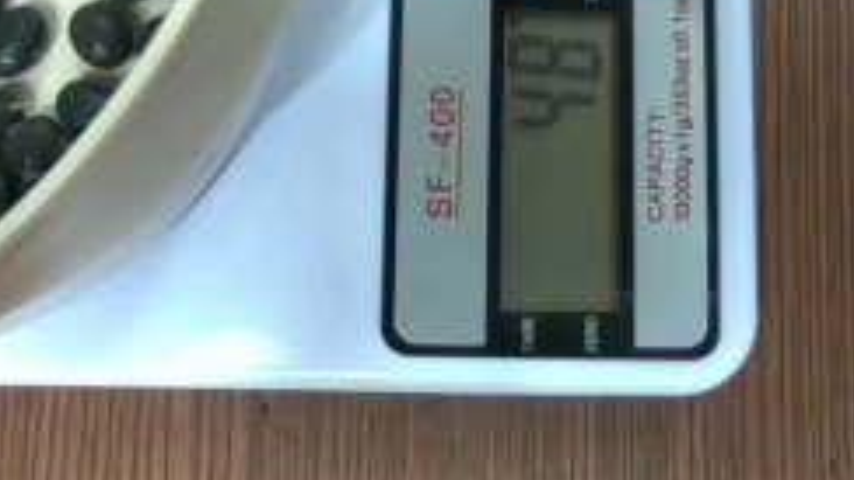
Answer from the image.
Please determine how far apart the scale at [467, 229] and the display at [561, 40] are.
Around 3.6 centimeters.
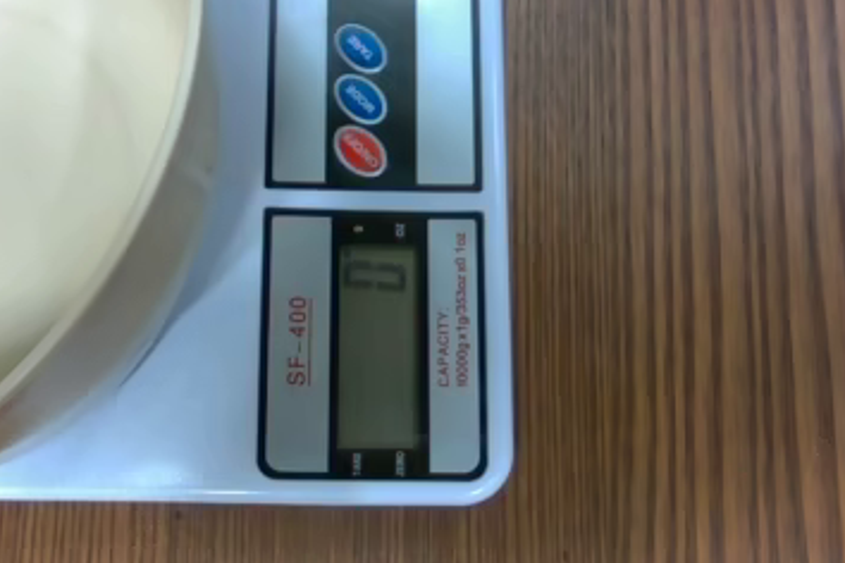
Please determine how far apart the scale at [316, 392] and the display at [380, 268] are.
Around 3.5 centimeters.
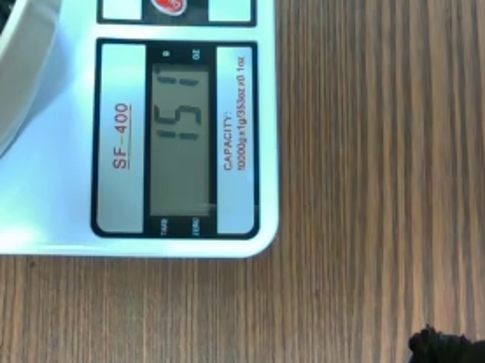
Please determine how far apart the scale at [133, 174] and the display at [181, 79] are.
Around 3.6 centimeters.
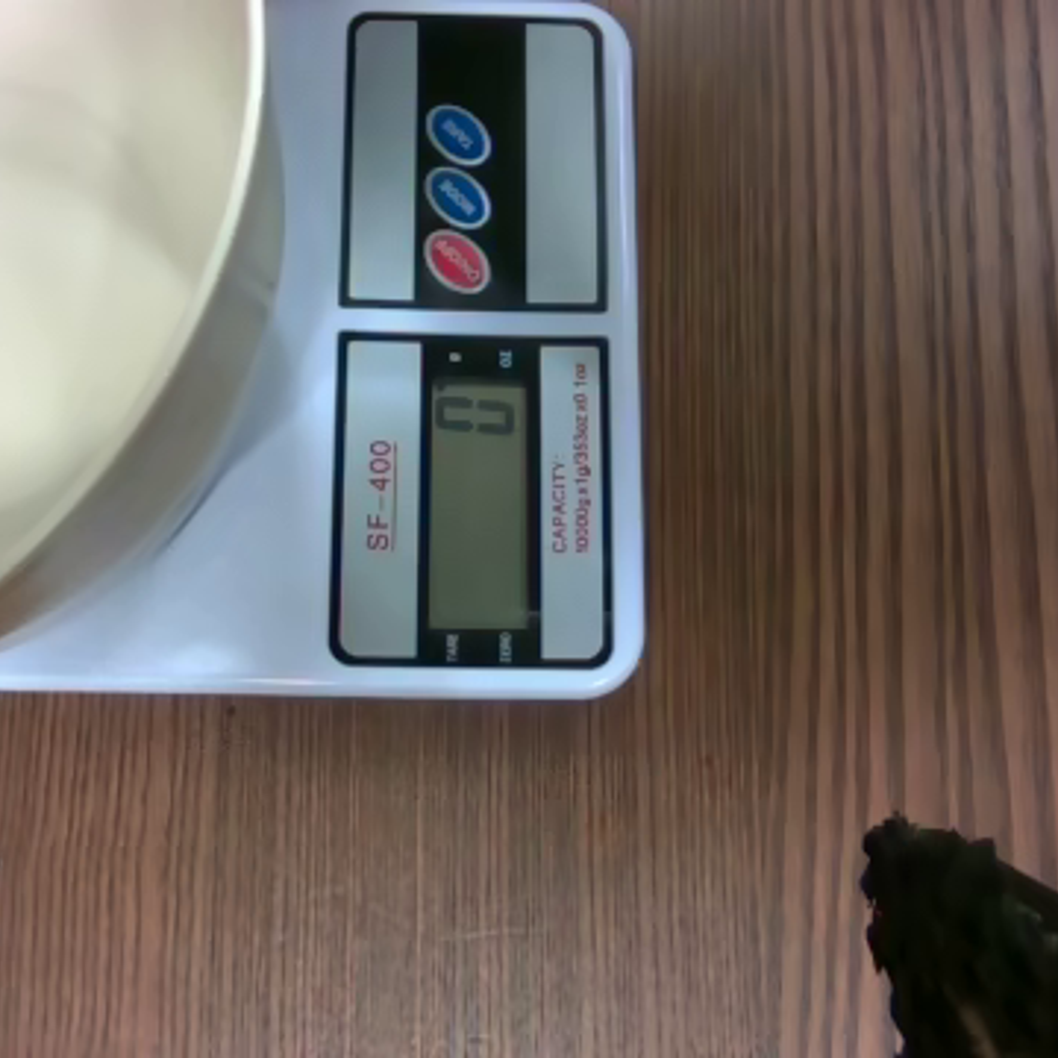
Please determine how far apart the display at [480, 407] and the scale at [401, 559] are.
Around 3.5 centimeters.
